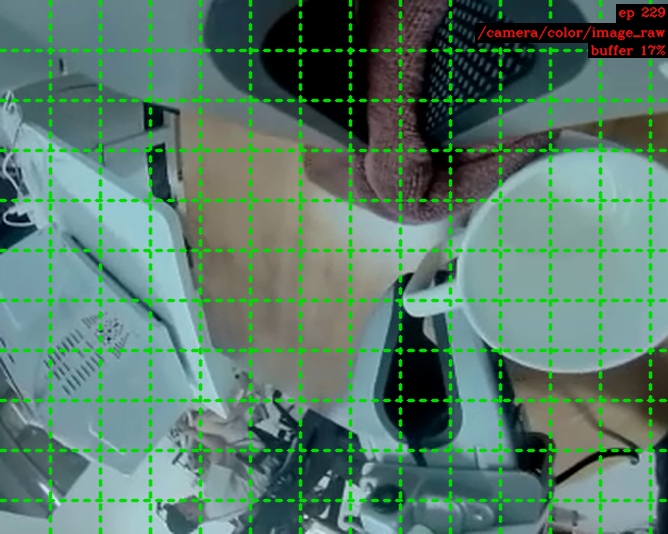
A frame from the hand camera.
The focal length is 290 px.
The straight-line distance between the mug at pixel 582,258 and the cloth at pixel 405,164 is 4 inches.
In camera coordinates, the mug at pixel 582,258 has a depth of 4 inches.
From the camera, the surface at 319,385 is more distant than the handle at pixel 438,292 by 11 inches.
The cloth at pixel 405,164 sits 4 inches from the camera.
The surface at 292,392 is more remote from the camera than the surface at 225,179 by 7 inches.
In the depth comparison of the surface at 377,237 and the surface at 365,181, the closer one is the surface at 365,181.
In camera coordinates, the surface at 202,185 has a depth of 12 inches.
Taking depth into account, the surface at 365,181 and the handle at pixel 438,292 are 2 inches apart.
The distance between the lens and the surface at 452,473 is 5 inches.
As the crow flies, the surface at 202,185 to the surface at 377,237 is 8 inches.
